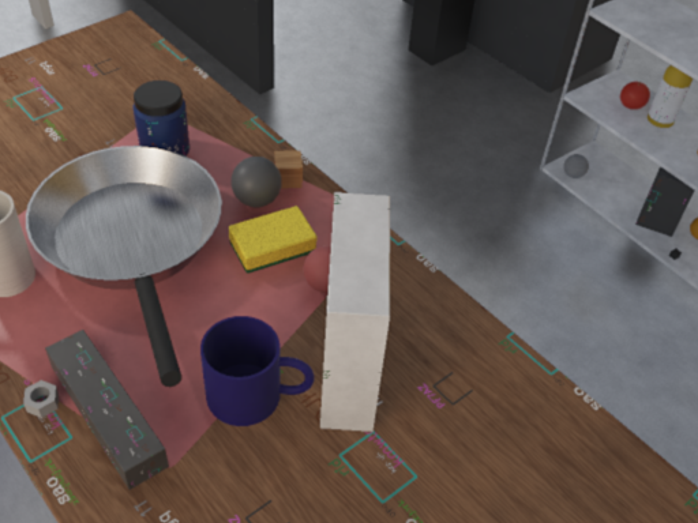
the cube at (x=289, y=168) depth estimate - 1.12 metres
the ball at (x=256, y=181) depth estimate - 1.07 metres
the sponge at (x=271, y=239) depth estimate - 1.04 metres
